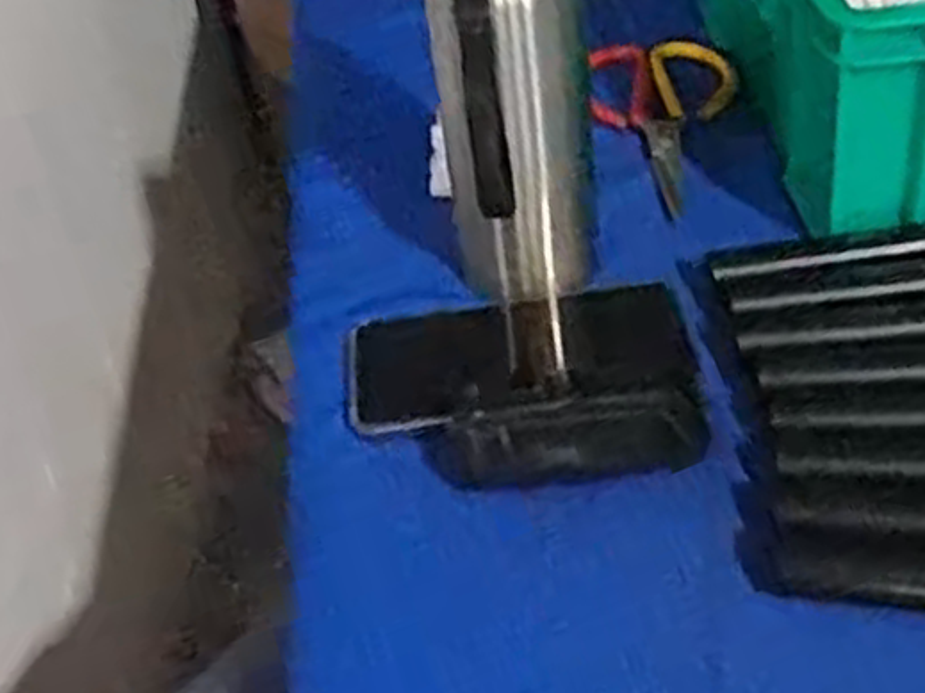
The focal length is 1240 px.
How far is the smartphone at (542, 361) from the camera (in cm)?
60.0
